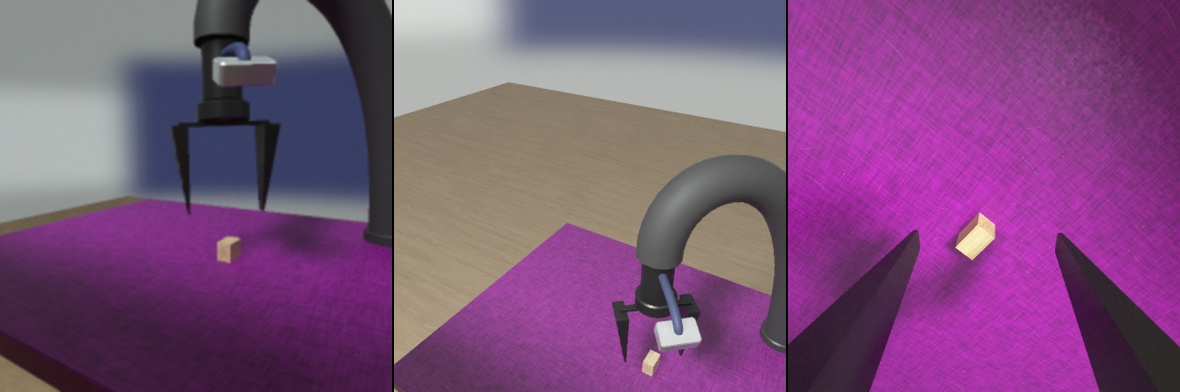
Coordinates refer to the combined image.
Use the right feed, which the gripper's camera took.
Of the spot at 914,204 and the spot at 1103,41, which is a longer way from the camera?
spot at 914,204
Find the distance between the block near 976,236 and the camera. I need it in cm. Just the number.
24.9
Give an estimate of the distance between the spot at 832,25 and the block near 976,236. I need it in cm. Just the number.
23.1
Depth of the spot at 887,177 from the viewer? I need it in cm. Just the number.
26.2
